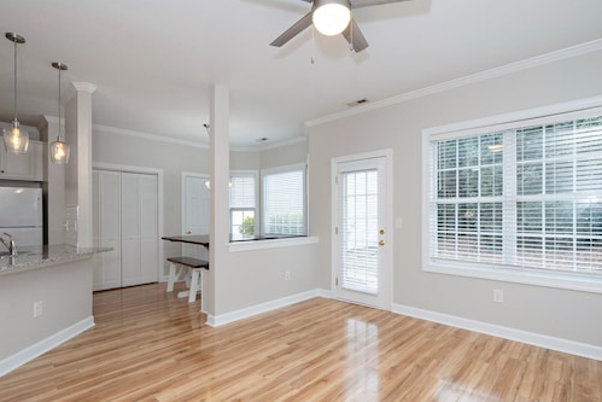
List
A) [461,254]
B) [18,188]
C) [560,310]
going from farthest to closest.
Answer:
[18,188] → [461,254] → [560,310]

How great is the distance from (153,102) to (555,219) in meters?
4.87

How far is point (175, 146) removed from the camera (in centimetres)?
638

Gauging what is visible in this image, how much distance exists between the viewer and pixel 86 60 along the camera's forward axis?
3251 millimetres

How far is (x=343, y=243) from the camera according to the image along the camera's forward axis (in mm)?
4686

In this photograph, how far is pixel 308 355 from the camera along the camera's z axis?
2798 mm

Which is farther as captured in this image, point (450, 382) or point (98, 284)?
point (98, 284)

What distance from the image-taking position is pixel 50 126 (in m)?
4.90

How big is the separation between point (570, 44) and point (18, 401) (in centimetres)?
518

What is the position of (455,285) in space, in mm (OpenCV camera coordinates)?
(1770, 973, 3528)

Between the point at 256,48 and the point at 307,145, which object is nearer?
the point at 256,48

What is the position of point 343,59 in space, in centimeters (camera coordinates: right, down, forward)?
(42, -137, 319)

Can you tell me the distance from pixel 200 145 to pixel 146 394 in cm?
528

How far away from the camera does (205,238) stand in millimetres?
5248

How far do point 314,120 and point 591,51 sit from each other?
3276 mm

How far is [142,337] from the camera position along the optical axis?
327cm

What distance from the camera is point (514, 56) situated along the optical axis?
3065mm

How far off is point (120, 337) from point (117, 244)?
266cm

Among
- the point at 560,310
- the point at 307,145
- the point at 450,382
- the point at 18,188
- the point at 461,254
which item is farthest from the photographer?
the point at 307,145

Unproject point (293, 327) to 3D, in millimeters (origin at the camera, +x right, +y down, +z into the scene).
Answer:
(-79, 1438, 3495)

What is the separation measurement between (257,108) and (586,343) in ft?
15.0

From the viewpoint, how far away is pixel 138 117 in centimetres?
505

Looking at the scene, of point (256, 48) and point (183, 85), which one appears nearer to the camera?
point (256, 48)
